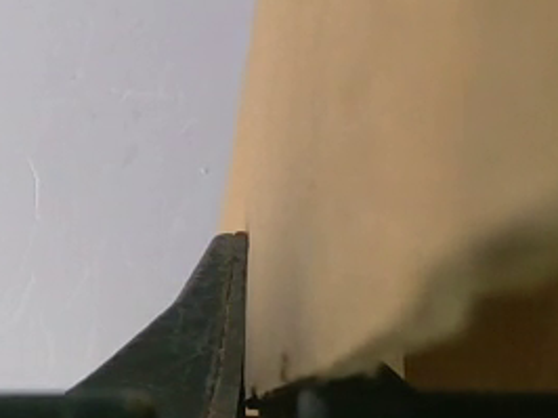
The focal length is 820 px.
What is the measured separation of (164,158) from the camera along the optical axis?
66.2 centimetres

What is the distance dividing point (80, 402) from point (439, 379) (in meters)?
0.218

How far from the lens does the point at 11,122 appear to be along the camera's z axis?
0.647m

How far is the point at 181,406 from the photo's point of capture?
0.251 ft

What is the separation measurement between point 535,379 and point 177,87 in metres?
0.478

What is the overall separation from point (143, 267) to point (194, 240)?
0.045 meters

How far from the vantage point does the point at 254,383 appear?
91mm

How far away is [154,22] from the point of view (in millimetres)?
664

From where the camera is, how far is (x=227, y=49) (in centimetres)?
67.1

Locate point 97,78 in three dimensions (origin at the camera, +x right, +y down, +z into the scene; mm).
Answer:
(-146, -105, 657)

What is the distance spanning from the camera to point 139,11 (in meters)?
0.663

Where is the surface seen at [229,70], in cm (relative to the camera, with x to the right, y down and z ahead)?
(-4.1, -11.4, 67.1)

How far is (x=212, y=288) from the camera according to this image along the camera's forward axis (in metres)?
0.117

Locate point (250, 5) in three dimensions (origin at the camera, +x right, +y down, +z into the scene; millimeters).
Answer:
(-24, -169, 676)

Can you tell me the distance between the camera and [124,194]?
658mm
